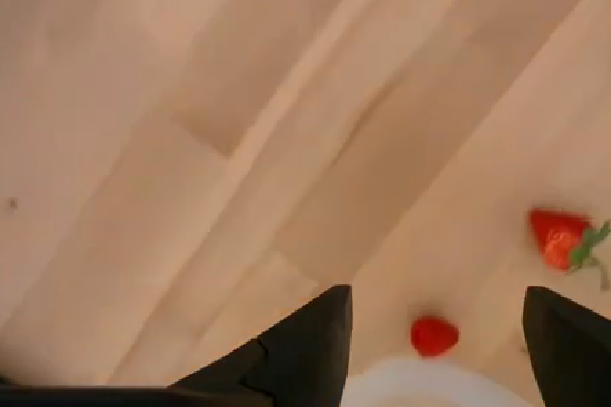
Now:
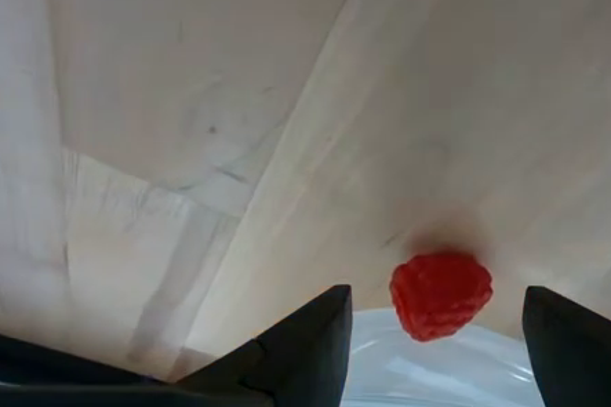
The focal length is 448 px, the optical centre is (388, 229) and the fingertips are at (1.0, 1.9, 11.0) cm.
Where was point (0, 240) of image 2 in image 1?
[179, 306]
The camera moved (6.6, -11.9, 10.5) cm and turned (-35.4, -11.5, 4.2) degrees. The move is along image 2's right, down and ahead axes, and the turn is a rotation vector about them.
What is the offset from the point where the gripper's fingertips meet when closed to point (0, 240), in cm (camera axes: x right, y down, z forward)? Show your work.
Same point in image 1: (179, 306)
Lens distortion: small
Corrected for the turn = (179, 306) rotated by (35.4, 11.5, -4.2) degrees = (266, 31)
Disparity in x = 266 - 0 = 266 px
Pixels from centre = 266 - 388 = -122 px
Depth = (focal length * move right - pixels from centre * move ahead) / disparity = (448 * 6.6 - (-122) * 10.5) / 266 = (2956.8 - (-1281)) / 266 = 4237.8 / 266 = 15.9 cm
Right of the camera ≈ -14.0 cm
Down from the camera ≈ 0.4 cm
Offset = (right, down, depth) - fingertips = (-14.0, 0.4, 15.9) - (1.0, 1.9, 11.0) = (-15.0, -1.5, 4.9) cm
Between the fingers? no
